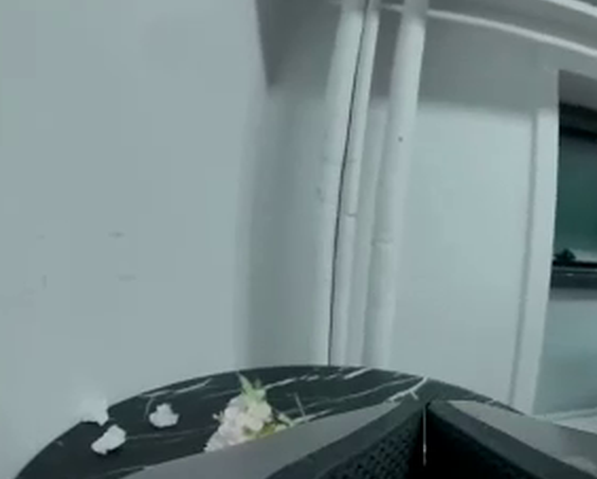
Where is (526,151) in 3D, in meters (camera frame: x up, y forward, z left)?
(0.344, 0.956, -0.813)

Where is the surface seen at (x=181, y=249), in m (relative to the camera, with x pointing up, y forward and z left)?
(-0.022, 0.799, 0.281)

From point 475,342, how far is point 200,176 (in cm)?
103.9

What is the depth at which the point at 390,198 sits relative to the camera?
885 millimetres

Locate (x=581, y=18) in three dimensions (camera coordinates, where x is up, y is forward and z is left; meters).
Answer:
(0.942, 0.798, -1.038)

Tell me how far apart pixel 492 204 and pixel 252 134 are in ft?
2.90

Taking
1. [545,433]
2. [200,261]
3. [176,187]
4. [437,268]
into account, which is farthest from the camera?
[437,268]

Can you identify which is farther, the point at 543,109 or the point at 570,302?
the point at 570,302

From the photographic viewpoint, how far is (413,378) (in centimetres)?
65.1

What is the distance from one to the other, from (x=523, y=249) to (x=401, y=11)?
3.220ft

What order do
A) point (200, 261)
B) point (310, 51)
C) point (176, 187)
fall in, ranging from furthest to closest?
point (310, 51) > point (200, 261) > point (176, 187)

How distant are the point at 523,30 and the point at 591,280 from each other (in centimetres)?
125.3

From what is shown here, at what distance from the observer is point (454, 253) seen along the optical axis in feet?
3.33

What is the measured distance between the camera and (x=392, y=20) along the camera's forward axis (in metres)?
0.97

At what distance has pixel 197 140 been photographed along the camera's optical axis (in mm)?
823

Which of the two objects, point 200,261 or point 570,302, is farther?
point 570,302

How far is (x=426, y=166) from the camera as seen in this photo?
103.2 cm

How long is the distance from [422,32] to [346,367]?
102.4cm

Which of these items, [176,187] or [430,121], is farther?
[430,121]

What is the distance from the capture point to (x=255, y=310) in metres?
1.18

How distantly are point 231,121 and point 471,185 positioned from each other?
817 mm

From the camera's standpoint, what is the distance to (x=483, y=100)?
990 millimetres

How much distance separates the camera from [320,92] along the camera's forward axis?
3.743 feet
